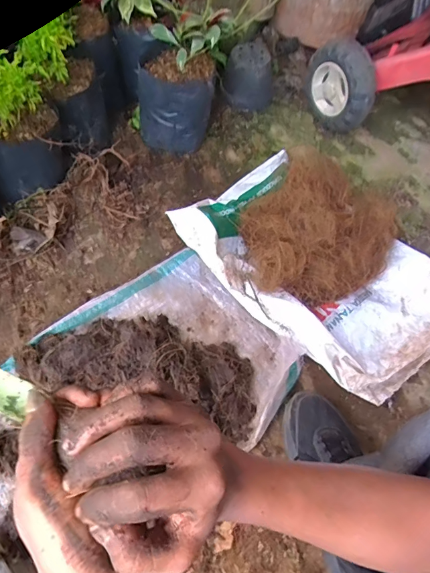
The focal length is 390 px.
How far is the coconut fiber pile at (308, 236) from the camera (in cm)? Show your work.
Edge pixels: (256, 198), (374, 279)
True size: about 25.4 cm
Apparent size = sqrt((374 - 256)^2 + (279 - 198)^2) = 143 px
Depth = focal length * true size / apparent size = 390 * 25.4 / 143 = 69.3 cm
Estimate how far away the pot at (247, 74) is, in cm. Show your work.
Edge pixels: (257, 37), (257, 111)
True size: about 17.5 cm
Apparent size = 111 - 37 = 74 px
Depth = focal length * true size / apparent size = 390 * 17.5 / 74 = 92.2 cm
